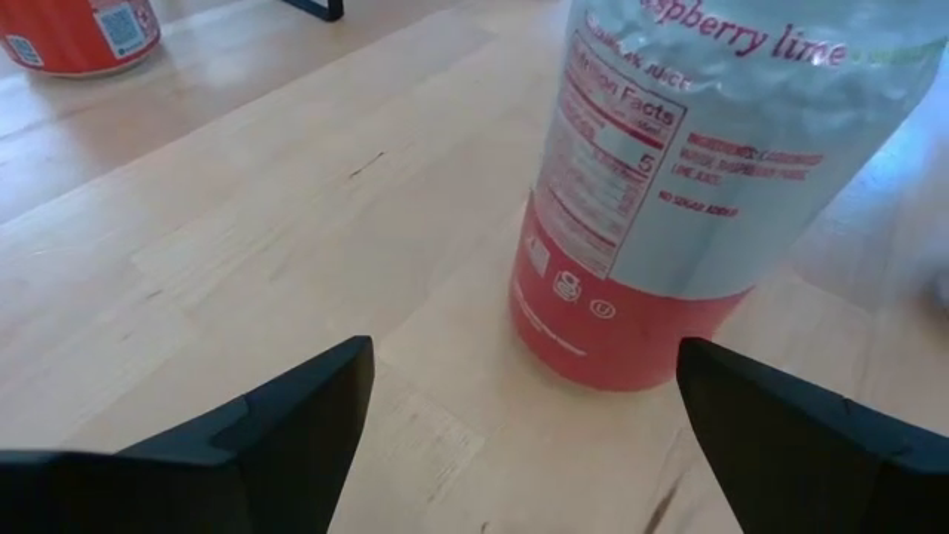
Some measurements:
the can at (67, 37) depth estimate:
8in
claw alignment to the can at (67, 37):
Left by 7in and up by 3in
